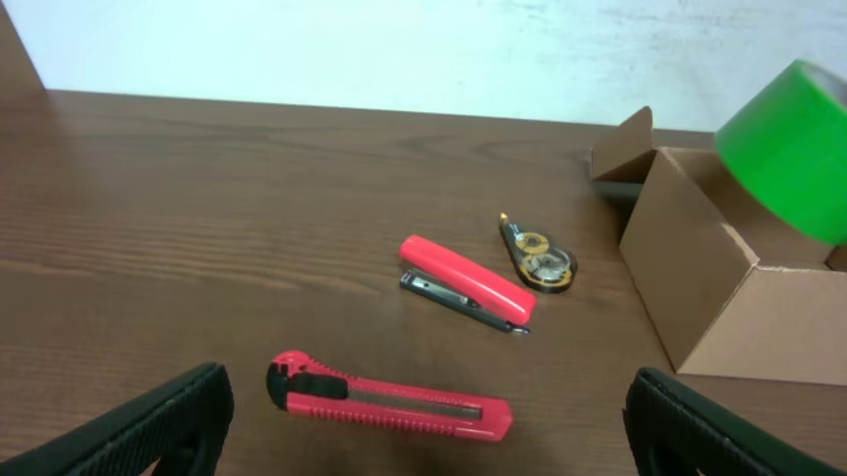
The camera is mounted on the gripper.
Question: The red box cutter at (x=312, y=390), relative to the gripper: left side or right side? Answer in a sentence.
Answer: To grasp the red box cutter at (x=312, y=390), the jaws have to slide left.

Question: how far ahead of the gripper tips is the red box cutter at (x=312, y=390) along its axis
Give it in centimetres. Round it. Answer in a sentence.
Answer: Along the gripper's pointing direction, the red box cutter at (x=312, y=390) lies ahead of the fingertips by 11 cm.

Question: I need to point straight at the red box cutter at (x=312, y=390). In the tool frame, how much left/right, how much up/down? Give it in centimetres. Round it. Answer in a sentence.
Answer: The sideways and vertical offset from the gripper's axis to the red box cutter at (x=312, y=390) is 6 cm to the left and 11 cm down.

